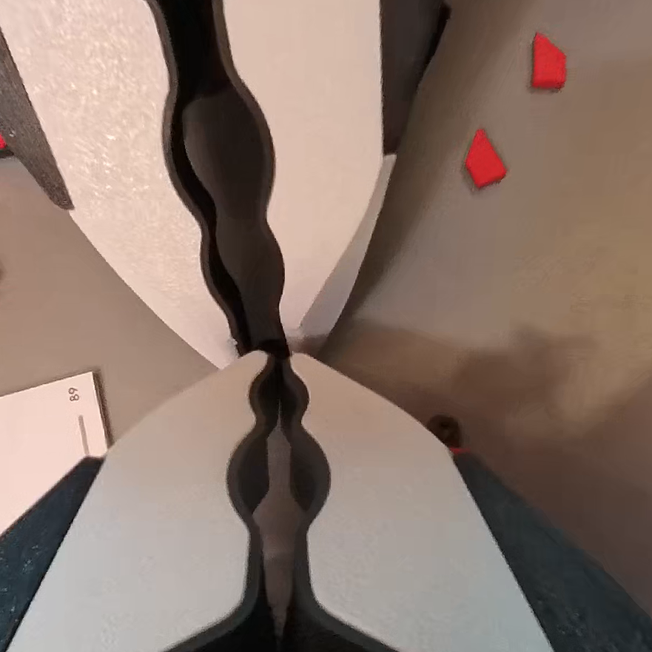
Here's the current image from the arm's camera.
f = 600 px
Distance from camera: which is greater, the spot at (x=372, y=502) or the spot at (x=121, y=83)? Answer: spot at (x=121, y=83)
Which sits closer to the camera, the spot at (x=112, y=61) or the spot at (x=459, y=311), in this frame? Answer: spot at (x=112, y=61)
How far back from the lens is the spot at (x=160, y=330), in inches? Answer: 6.2
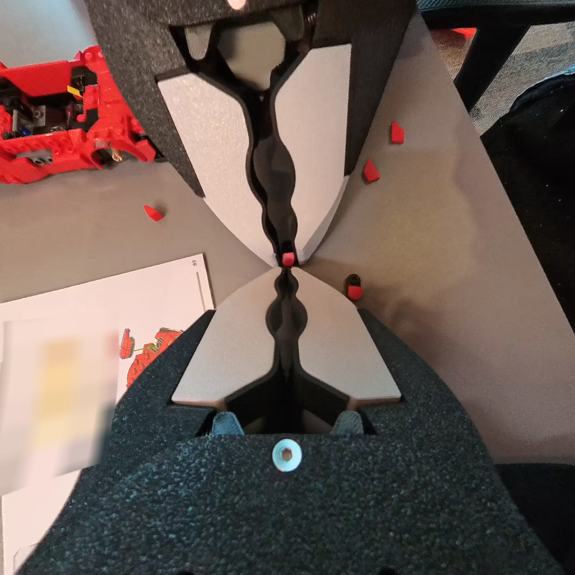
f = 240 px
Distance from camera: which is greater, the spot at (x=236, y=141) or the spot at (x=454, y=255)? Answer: spot at (x=454, y=255)
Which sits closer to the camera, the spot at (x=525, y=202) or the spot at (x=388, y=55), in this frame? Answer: spot at (x=388, y=55)
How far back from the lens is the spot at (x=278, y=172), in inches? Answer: 6.3
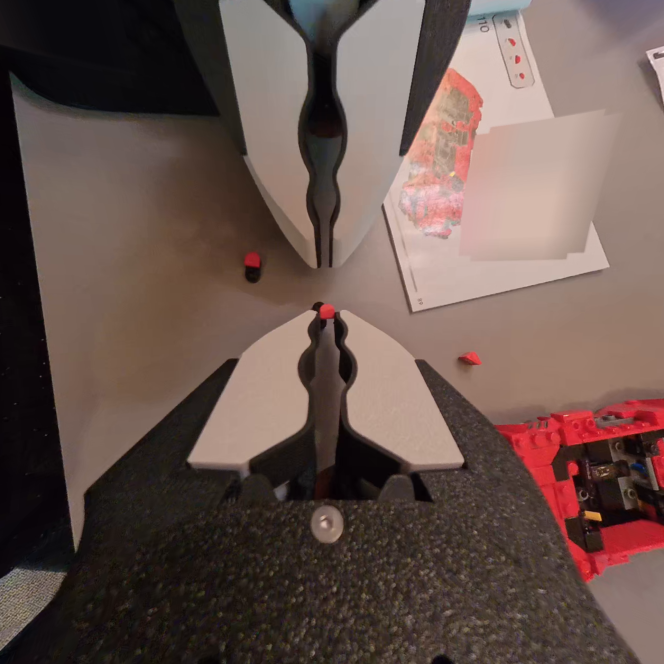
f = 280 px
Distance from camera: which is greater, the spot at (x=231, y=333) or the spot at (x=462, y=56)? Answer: spot at (x=462, y=56)
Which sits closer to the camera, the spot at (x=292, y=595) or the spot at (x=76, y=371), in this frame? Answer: spot at (x=292, y=595)
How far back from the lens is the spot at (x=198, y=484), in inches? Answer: 2.3
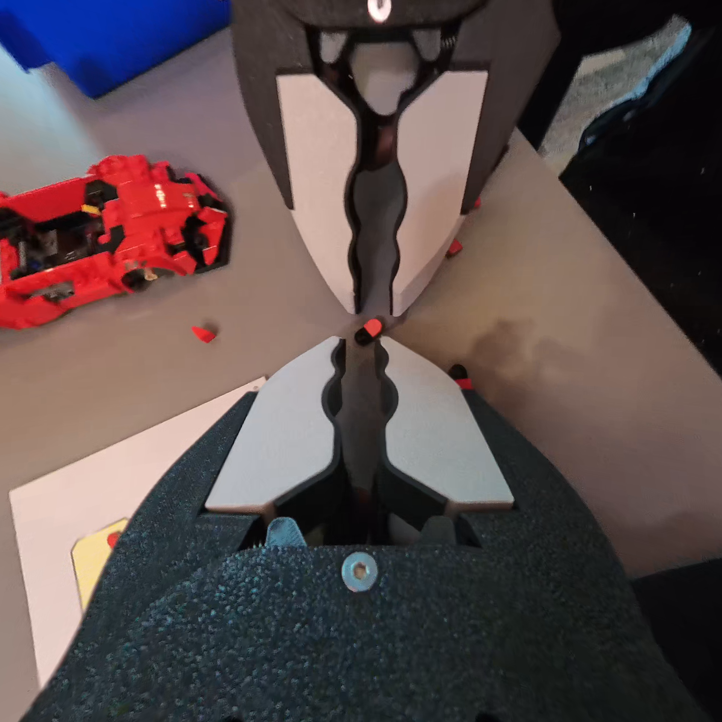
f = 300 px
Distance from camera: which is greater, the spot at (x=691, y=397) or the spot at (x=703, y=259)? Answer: spot at (x=703, y=259)
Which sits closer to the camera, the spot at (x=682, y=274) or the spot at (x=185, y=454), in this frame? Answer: spot at (x=185, y=454)
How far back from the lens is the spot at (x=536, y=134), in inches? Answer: 15.0
